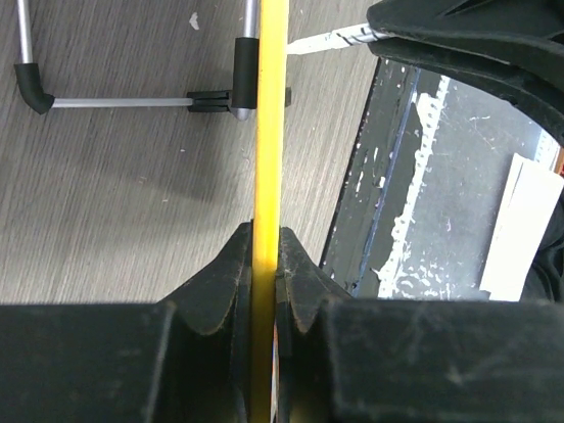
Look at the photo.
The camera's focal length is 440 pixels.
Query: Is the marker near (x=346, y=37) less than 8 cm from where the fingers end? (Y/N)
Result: N
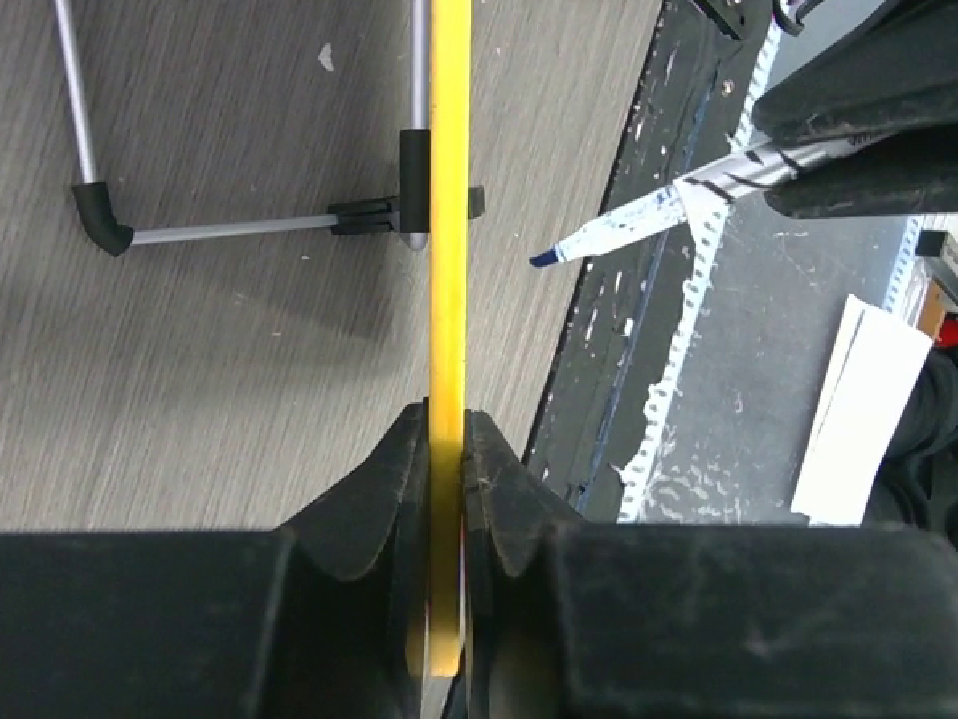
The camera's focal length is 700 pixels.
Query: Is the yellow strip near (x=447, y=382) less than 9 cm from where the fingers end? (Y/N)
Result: Y
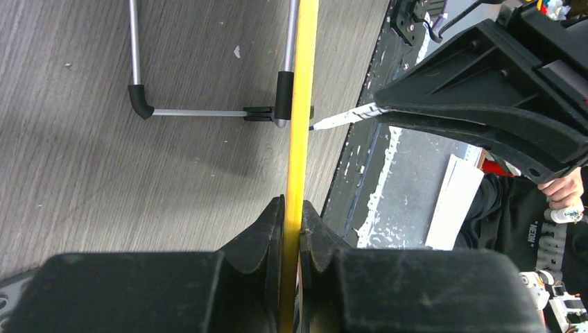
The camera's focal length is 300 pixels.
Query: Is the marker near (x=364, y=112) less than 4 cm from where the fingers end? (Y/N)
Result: N
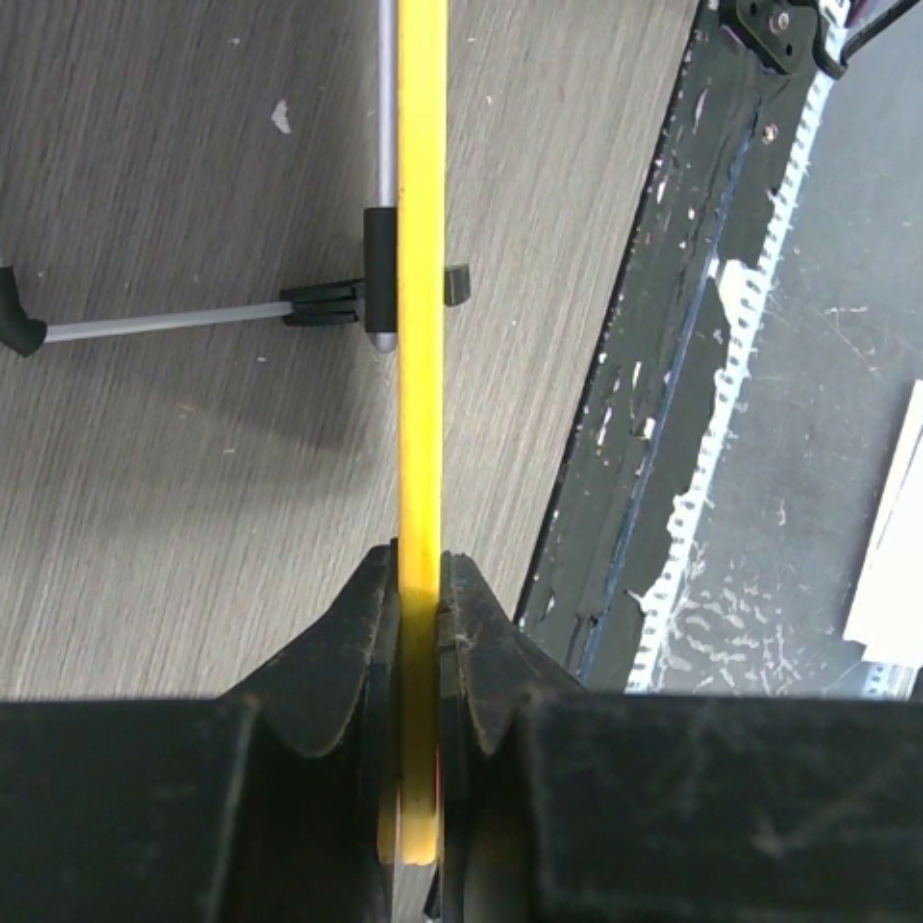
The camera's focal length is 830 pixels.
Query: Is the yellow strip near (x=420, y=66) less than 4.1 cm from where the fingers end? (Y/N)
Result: N
